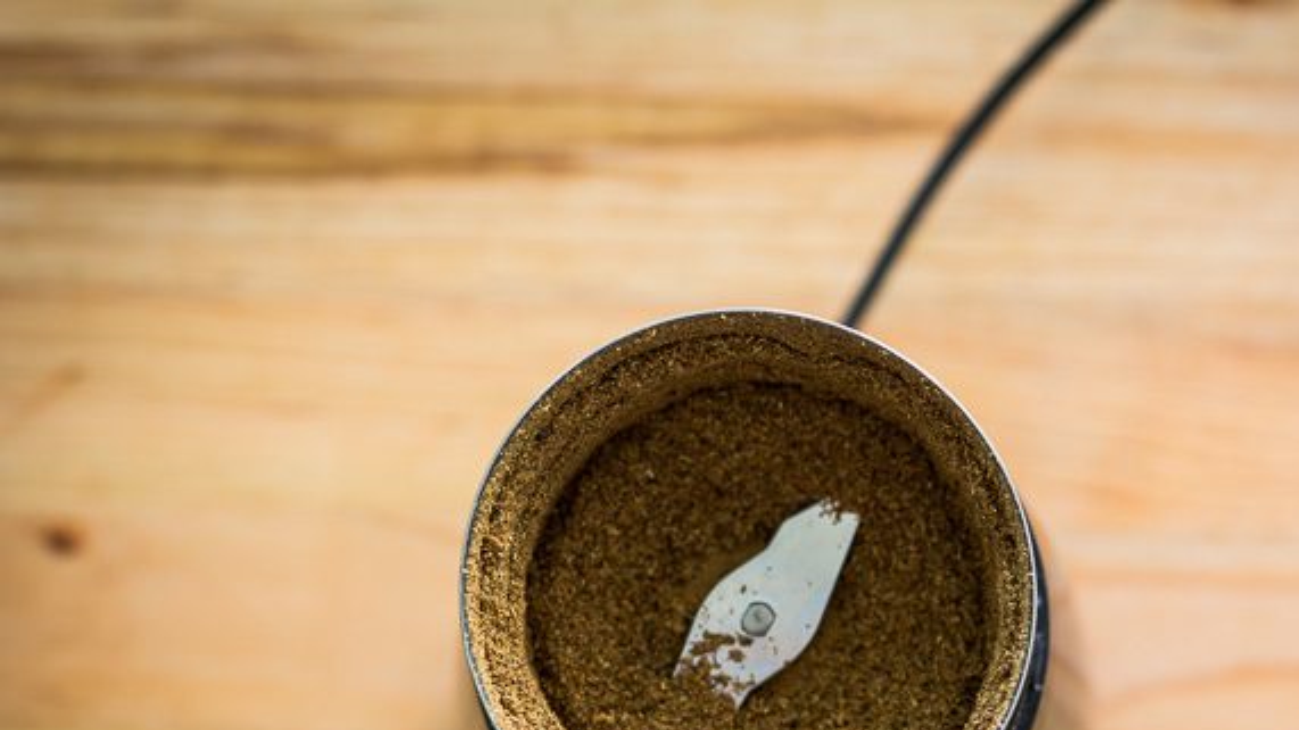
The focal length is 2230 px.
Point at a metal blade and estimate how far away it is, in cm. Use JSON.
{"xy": [770, 603], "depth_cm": 32.3}
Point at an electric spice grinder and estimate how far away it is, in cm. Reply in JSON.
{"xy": [770, 685], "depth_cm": 32.2}
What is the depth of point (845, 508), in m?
0.327
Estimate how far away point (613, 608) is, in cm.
32.2
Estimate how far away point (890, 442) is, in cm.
32.4
